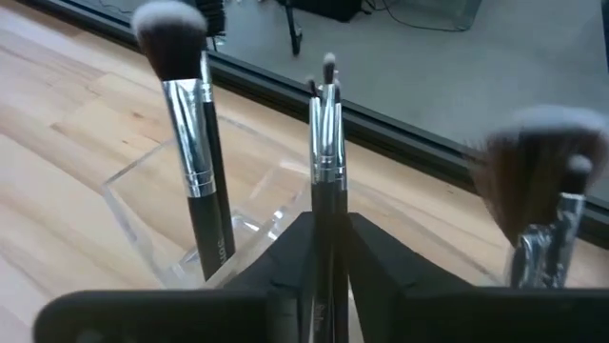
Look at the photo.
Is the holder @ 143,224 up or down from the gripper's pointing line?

down

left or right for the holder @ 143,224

left

